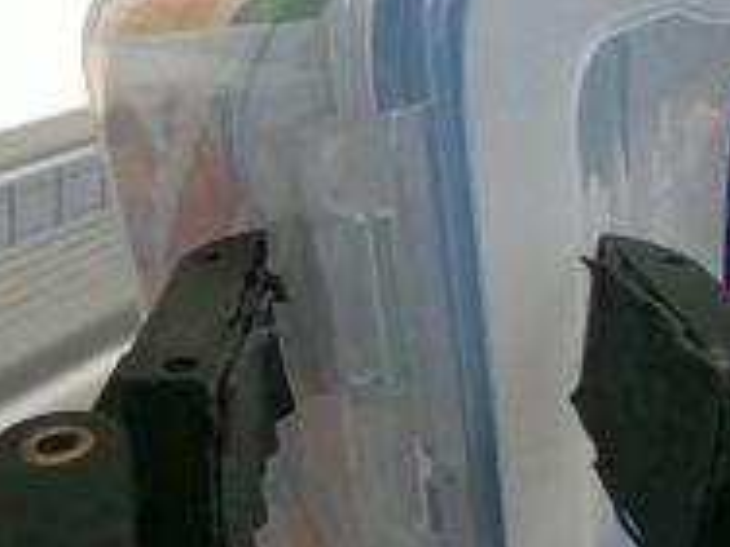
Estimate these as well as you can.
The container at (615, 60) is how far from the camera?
12 cm.
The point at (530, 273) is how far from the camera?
10 cm.
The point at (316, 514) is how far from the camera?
13 cm.
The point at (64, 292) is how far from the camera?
38 cm.
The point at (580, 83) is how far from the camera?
11 cm.
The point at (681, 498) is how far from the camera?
8 cm.
